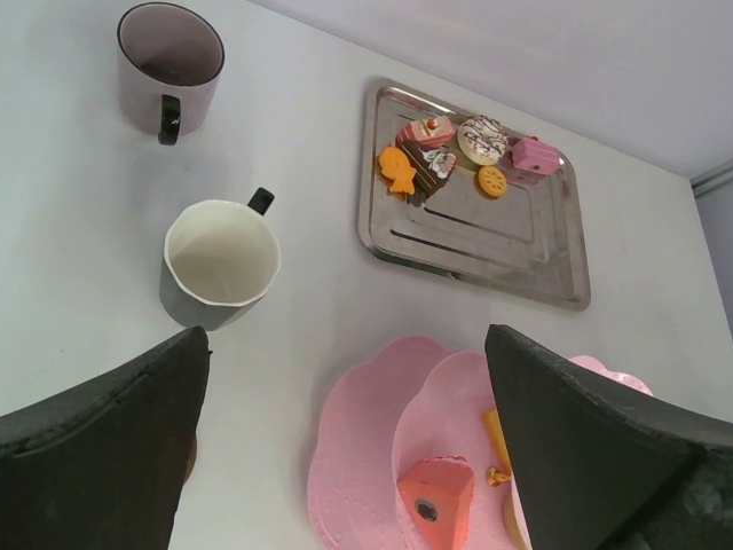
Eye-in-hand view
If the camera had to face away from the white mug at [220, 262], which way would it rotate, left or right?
right
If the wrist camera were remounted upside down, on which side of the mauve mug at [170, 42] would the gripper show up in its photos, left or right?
left
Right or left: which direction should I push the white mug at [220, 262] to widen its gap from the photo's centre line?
left
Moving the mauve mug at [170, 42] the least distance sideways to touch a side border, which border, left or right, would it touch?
left
